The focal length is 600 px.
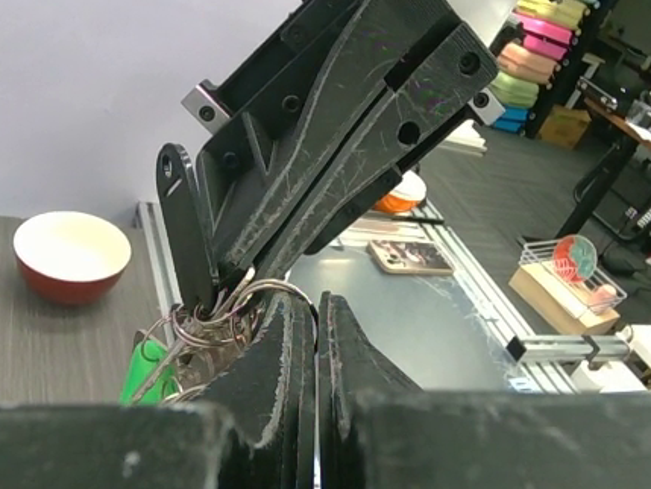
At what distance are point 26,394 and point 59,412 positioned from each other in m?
0.59

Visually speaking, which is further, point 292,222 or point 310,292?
point 310,292

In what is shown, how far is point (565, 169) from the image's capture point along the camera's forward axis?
15.575 feet

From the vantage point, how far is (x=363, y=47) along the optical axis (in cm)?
18.0

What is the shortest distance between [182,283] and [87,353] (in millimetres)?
508

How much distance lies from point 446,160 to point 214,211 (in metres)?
3.85

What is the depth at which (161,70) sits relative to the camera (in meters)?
0.74

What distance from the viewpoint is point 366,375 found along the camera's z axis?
89 millimetres

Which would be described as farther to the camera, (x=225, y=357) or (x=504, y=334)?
(x=504, y=334)

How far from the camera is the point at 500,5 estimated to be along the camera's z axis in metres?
0.21

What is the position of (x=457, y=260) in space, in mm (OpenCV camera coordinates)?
(234, 28, 1055)

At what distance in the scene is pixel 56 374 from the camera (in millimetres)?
575

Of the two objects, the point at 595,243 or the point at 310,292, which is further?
the point at 595,243

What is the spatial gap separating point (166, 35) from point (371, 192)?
589mm

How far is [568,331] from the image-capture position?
253.7cm

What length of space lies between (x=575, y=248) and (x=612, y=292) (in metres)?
0.25

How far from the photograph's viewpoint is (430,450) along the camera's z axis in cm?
3.3

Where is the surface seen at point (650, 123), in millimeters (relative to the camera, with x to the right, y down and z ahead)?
(1545, -574, 2791)

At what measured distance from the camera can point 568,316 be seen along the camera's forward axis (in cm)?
253.8

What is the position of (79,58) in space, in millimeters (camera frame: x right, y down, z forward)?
(-289, -219, 692)

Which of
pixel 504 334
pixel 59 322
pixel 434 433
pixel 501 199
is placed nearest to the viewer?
pixel 434 433

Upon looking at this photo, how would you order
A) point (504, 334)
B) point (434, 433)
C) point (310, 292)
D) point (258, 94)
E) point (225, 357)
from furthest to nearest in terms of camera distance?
point (504, 334) > point (310, 292) > point (258, 94) > point (225, 357) > point (434, 433)

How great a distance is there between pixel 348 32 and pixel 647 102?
10.483ft
